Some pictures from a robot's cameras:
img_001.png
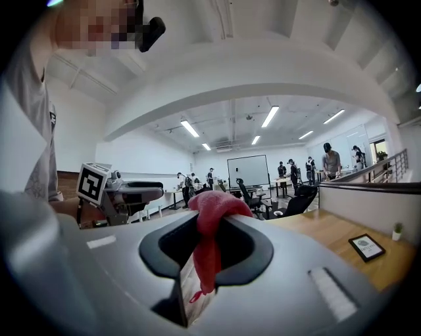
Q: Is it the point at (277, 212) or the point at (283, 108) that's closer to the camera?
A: point at (277, 212)
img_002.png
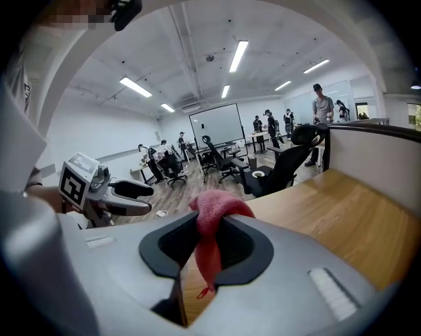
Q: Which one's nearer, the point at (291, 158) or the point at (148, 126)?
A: point at (291, 158)
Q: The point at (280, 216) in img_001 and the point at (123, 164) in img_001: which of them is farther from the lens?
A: point at (123, 164) in img_001
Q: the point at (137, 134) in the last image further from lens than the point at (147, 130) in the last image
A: No.
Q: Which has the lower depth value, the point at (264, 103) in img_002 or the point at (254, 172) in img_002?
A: point at (254, 172) in img_002
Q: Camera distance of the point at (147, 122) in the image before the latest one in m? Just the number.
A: 1.37
